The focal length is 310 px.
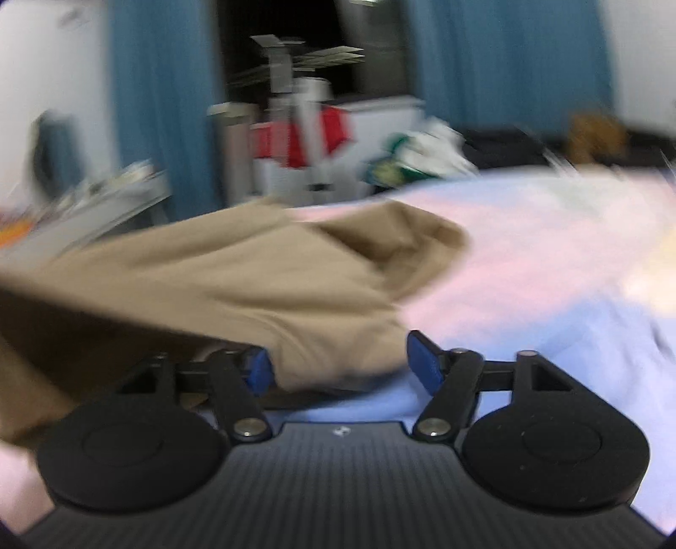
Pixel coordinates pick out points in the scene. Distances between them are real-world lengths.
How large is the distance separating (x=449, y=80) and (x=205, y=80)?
126.3 cm

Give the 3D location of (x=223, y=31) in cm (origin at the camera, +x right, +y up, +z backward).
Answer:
(-75.5, 146.6, -147.0)

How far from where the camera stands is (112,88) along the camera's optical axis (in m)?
1.364

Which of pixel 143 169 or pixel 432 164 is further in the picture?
pixel 143 169

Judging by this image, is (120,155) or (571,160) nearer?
(571,160)

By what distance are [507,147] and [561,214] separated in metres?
0.770

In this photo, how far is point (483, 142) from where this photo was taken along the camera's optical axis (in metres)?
1.071

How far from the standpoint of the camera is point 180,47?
1.278 m

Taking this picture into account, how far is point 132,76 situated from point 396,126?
5.354 ft

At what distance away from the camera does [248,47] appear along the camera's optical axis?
157.4 centimetres

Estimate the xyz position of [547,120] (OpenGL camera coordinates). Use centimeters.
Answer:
(107.8, 75.9, -128.2)

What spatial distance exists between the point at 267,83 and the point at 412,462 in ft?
7.283

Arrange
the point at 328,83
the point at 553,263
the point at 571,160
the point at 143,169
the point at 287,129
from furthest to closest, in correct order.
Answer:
1. the point at 328,83
2. the point at 143,169
3. the point at 571,160
4. the point at 287,129
5. the point at 553,263

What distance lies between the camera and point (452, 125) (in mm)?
1385

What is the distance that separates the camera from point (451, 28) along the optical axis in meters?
1.146

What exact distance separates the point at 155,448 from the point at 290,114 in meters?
1.210

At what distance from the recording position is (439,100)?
133.1 centimetres

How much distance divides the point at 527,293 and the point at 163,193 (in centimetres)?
178.7

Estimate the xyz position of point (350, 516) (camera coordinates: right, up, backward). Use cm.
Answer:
(0.1, -4.0, -3.8)

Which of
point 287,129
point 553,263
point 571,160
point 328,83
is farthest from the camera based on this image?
point 328,83

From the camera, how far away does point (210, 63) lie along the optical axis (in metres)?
1.347

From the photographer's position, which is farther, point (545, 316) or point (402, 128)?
point (402, 128)

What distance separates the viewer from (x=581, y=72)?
3.635 ft
